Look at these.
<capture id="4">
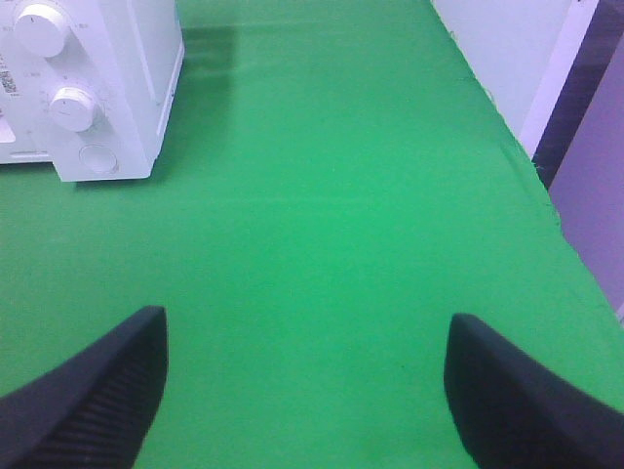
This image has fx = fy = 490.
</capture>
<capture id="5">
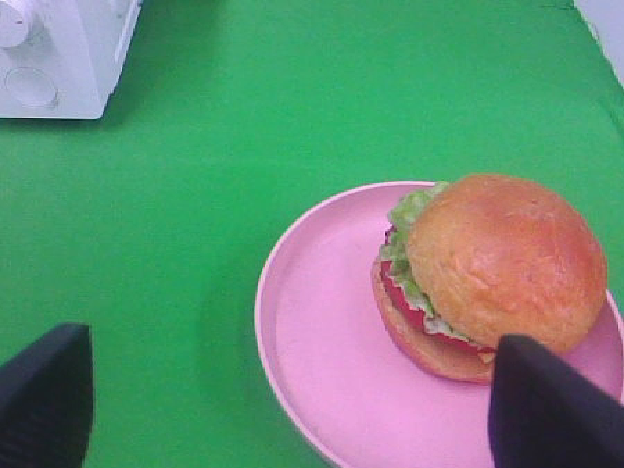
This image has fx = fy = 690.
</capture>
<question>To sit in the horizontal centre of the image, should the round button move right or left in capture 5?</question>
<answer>Right</answer>
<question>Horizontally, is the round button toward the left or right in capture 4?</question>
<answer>Left</answer>
